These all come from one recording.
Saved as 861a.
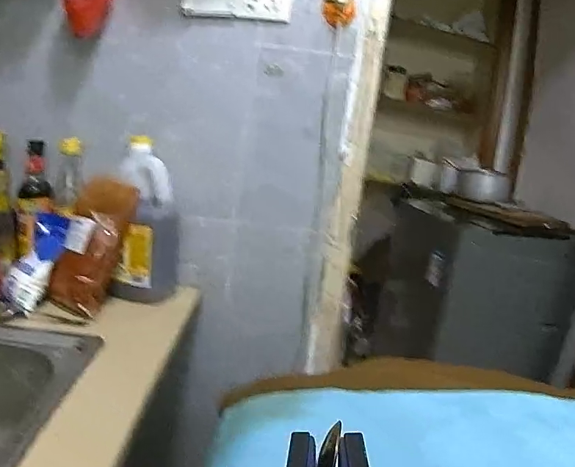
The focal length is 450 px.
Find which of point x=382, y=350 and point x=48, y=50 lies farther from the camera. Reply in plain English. The farther one is point x=382, y=350.
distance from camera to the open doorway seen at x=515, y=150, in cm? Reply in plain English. It's 180.0 centimeters away.
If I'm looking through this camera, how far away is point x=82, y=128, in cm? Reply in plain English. I'd estimate 71.0 centimeters.
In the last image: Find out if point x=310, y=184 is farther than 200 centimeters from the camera No.
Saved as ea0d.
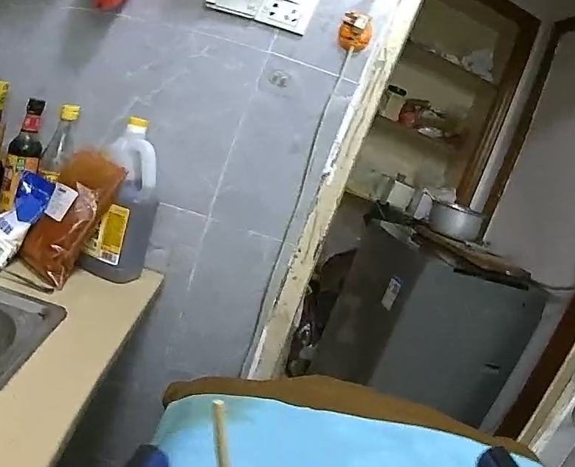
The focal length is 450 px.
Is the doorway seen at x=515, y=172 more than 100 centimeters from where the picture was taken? Yes.
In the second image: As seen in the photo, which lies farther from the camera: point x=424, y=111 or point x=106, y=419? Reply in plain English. I'd go with point x=424, y=111.
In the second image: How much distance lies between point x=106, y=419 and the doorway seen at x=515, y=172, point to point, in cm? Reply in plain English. About 179.6 centimeters apart.
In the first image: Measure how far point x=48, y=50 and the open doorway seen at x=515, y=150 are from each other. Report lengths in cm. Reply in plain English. About 179.7 centimeters apart.
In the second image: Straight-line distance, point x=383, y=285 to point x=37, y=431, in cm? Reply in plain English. I'd say 115.7 centimeters.
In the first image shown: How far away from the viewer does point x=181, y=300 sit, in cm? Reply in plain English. The camera is 70.9 centimeters from point x=181, y=300.
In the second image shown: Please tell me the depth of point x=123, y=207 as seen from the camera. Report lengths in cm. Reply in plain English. 65.3 centimeters or so.
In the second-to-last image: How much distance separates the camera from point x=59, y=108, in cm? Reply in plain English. It's roughly 70.2 centimeters from the lens.
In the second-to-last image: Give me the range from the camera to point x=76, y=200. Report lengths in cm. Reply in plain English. Approximately 68.5 centimeters.
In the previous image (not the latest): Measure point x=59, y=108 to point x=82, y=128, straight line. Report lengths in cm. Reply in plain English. Just about 6.4 centimeters.
